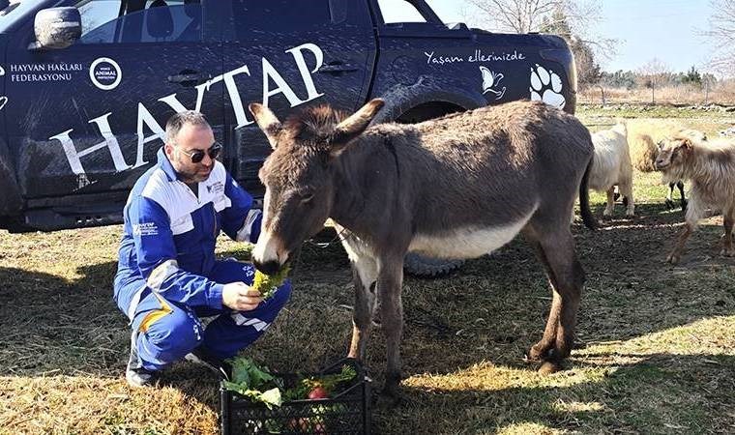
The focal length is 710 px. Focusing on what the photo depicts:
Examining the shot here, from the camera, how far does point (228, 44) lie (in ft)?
17.8

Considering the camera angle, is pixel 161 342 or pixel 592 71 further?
pixel 592 71

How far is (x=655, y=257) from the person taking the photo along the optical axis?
22.9 ft

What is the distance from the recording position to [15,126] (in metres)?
4.82

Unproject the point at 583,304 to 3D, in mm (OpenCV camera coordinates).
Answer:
(1715, 687, 5637)

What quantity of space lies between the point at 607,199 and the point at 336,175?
259 inches

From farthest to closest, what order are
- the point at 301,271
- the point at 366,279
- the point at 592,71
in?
the point at 592,71, the point at 301,271, the point at 366,279

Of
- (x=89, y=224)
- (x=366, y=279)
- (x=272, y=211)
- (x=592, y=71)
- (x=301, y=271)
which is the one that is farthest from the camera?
(x=592, y=71)

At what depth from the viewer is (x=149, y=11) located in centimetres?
540

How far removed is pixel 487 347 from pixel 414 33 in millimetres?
2767

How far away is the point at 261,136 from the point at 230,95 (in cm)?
40

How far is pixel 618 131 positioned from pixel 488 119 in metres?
5.62

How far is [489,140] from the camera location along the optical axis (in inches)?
176

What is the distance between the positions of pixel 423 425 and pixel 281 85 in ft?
9.66

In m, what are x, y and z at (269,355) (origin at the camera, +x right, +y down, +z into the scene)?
(-0.64, 0.90, 4.62)

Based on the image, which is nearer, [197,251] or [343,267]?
[197,251]

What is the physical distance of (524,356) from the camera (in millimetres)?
4719

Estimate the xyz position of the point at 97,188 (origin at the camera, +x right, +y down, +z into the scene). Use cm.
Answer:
(-195, -21, 512)

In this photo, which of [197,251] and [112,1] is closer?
[197,251]

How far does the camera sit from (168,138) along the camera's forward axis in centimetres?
384

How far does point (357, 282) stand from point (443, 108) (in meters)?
2.46

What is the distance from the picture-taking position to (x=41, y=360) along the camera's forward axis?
14.7 feet

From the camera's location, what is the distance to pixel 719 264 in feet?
21.7
